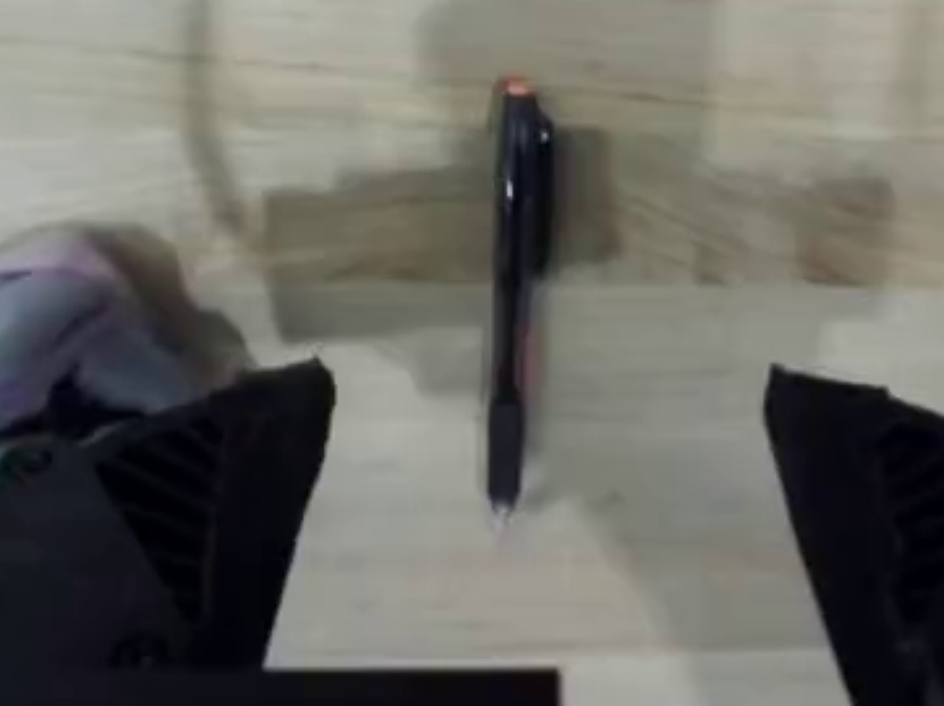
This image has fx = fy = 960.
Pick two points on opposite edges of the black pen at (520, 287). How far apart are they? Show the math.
Actual span ~ 13.3 cm
Edge pixels: (516, 503), (524, 82)
Span in the image = sqrt((524 - 516)**2 + (503 - 82)**2) = 421 px
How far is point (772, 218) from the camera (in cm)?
29.2
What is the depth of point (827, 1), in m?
0.273
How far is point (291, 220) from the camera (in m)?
0.279
